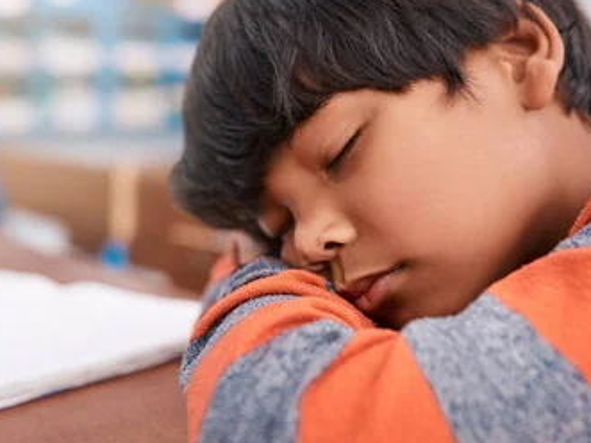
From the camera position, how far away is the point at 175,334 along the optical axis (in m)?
0.54

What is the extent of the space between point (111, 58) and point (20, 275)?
8.98 ft

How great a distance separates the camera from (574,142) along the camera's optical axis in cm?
45

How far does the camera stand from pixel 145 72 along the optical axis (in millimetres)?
3463

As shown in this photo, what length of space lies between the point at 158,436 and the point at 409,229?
150 millimetres

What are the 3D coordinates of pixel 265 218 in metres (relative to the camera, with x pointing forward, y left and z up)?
(0.48, 0.02, 0.00)

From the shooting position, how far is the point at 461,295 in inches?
16.7

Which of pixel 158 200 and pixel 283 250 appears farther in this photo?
pixel 158 200

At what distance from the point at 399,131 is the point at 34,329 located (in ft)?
0.99

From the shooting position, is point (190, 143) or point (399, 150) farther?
point (190, 143)

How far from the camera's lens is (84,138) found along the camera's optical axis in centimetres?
338

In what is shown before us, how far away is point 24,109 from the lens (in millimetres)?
3220

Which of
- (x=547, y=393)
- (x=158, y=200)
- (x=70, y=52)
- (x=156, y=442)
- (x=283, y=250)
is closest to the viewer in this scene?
(x=547, y=393)

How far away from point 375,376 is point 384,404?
1cm

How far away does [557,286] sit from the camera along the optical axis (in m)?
0.29

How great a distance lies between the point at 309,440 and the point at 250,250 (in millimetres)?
294

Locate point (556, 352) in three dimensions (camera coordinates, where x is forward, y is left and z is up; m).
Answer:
(0.27, -0.08, -0.04)

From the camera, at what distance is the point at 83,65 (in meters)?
3.32

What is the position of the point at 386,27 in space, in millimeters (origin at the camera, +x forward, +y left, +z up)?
(405, -44, 94)

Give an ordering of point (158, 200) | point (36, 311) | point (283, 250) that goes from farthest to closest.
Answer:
1. point (158, 200)
2. point (36, 311)
3. point (283, 250)

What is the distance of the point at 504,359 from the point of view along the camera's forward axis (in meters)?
0.26

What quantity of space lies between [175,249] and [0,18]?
86.8 inches

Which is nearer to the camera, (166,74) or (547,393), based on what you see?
(547,393)
